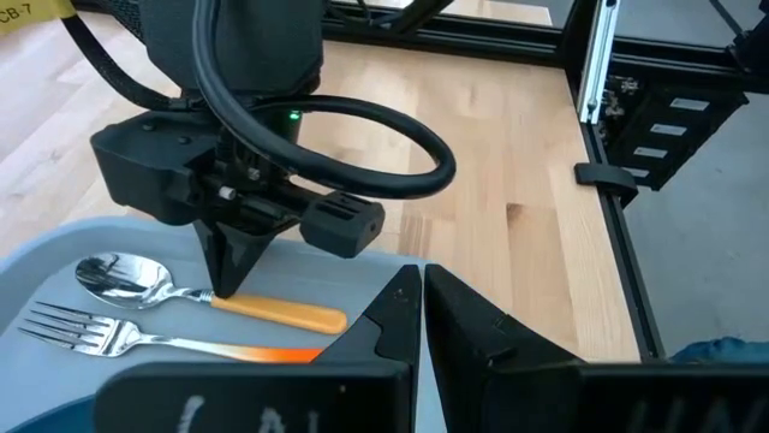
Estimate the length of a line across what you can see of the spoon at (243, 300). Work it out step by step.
True size ≈ 19.7 cm
Opposite edges: (75, 272), (344, 317)
Size in pixels = √((344 - 75)² + (317 - 272)²) = 273 px
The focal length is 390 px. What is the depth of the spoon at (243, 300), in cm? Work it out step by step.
Distance from the camera = focal length × true size / size in pixels = 390 × 19.7 / 273 = 28.1 cm
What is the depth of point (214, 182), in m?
0.187
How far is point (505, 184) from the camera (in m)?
0.375
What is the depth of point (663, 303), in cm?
120.1
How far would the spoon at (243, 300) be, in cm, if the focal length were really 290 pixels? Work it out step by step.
Distance from the camera = focal length × true size / size in pixels = 290 × 19.7 / 273 = 20.9 cm
